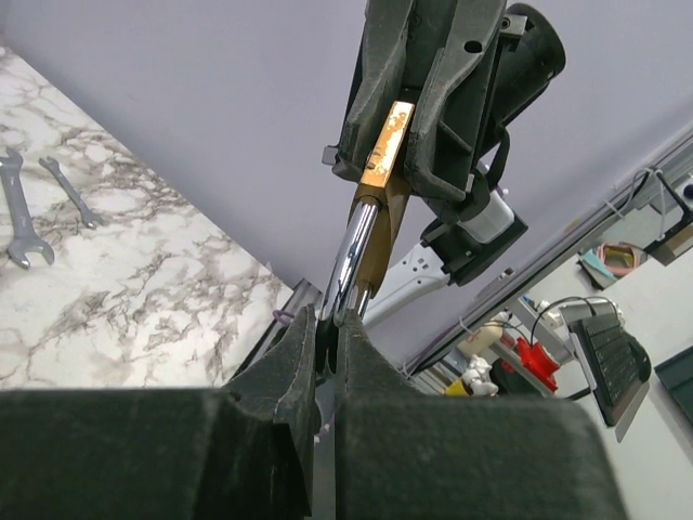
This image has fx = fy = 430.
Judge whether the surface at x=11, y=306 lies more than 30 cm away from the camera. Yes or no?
yes
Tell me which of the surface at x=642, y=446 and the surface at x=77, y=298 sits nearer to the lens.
surface at x=77, y=298
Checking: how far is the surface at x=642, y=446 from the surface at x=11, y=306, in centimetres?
274.5
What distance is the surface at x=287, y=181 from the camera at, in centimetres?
81.5
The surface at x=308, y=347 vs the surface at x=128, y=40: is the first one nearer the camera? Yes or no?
yes
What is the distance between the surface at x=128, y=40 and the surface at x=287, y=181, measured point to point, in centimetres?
37.9
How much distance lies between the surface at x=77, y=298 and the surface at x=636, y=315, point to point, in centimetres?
321.1
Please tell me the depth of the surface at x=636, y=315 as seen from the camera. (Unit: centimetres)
280.0
